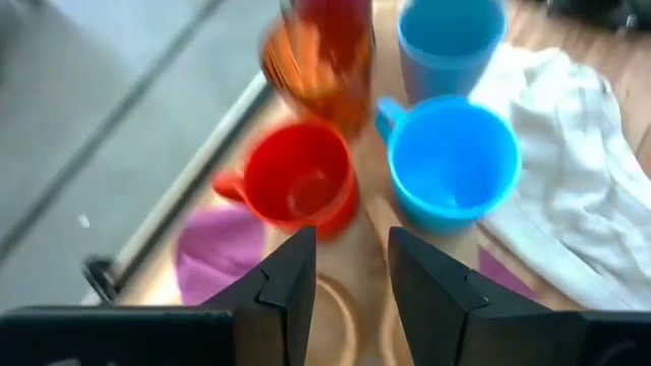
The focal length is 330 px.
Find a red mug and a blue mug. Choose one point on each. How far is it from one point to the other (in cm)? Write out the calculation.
Red mug: pixel (300, 183), depth ≈ 30.6 cm
Blue mug: pixel (454, 158), depth ≈ 26.4 cm
Difference in the image plane ≈ 12.8 cm
Depth difference = 30.6 - 26.4 = 4.2 cm
Distance = sqrt(difference in the image plane^2 + depth difference^2) = sqrt(12.8^2 + 4.2^2) = 13.5 cm
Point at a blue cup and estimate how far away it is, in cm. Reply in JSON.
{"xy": [447, 41], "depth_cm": 28.2}
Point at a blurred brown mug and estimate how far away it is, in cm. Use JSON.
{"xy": [320, 56], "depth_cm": 25.9}
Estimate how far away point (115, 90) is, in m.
1.833
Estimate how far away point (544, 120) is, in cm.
39.4
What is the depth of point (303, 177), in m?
0.305
